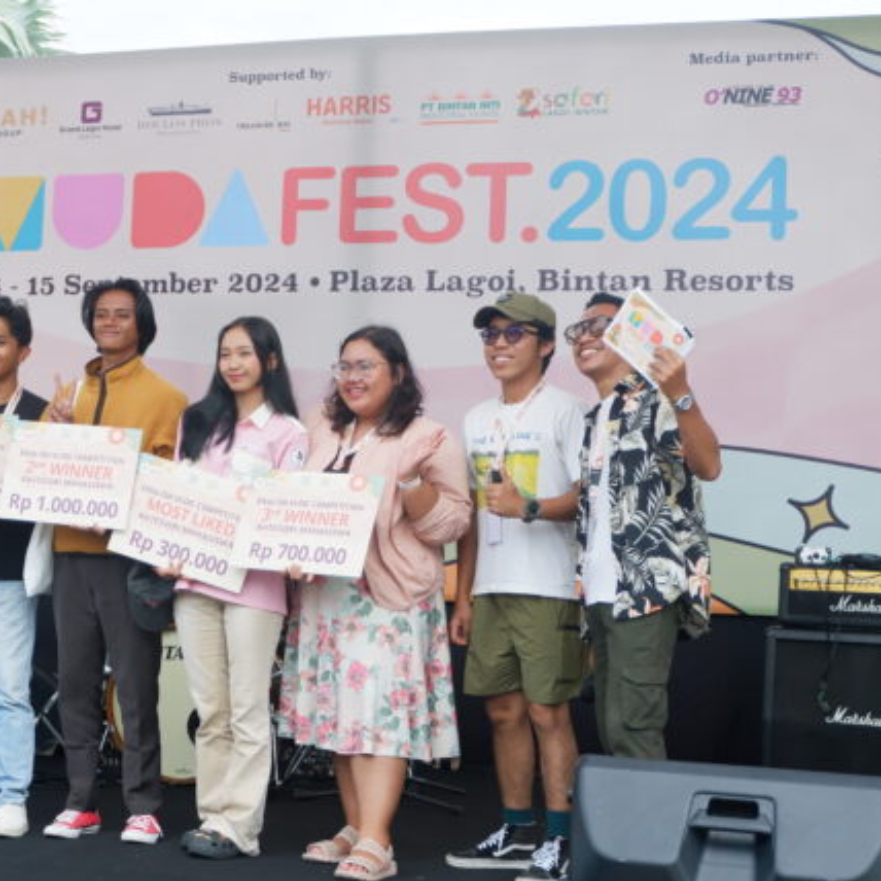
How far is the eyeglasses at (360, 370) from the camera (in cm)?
645.9
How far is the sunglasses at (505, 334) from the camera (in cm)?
648.0
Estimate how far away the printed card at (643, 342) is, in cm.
622.0
